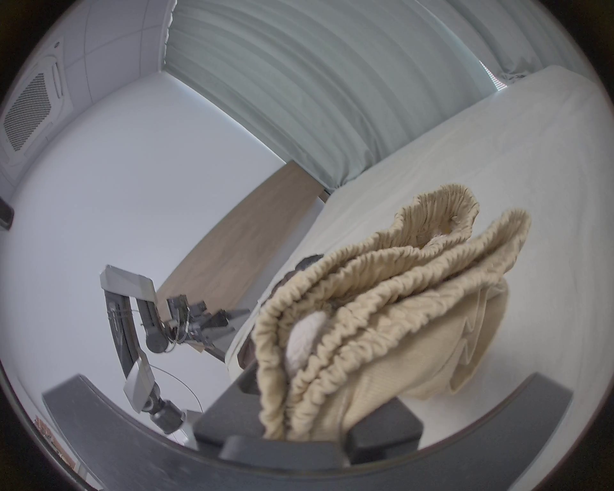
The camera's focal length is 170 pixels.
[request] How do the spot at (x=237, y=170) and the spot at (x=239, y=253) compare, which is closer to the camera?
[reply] the spot at (x=239, y=253)
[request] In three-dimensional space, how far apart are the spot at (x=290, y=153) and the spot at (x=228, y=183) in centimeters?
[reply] 59.0 centimetres
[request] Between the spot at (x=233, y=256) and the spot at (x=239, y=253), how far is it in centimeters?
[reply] 3.6 centimetres
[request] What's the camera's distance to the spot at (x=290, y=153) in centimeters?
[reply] 130.4 centimetres
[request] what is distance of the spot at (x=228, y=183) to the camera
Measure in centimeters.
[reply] 108.7 centimetres
